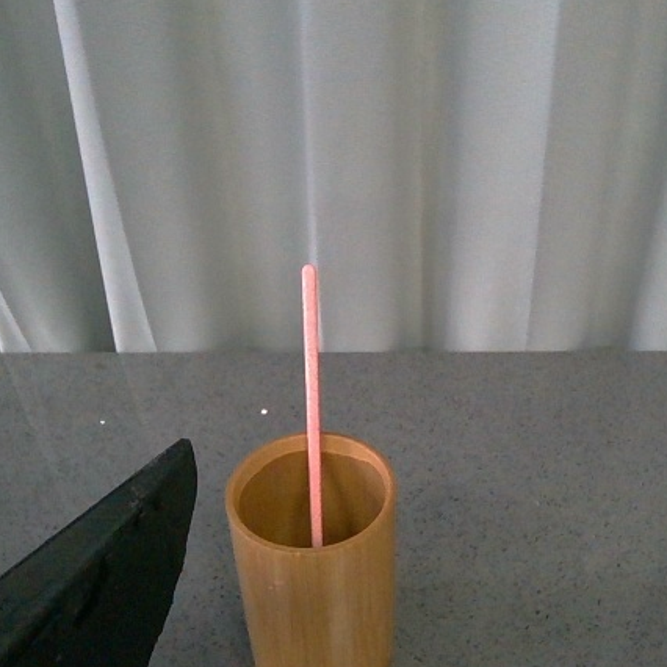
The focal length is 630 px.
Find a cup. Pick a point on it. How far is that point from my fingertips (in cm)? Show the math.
Where the fingertips would meet: pixel (438, 458), depth ≈ 10.0 cm
Cup: pixel (317, 603), depth ≈ 28.0 cm
Ahead = object depth − fingertip depth = 28.0 − 10.0 = 18.0 cm
Right of the fingertips ≈ -4.1 cm
Down from the fingertips ≈ 10.6 cm
Total distance = √(ahead² + right² + down²) = √(18.0² + (-4.1)² + 10.6²) = 21.3 cm
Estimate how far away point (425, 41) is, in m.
0.507
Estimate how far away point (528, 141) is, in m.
0.525
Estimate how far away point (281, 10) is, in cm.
50.0
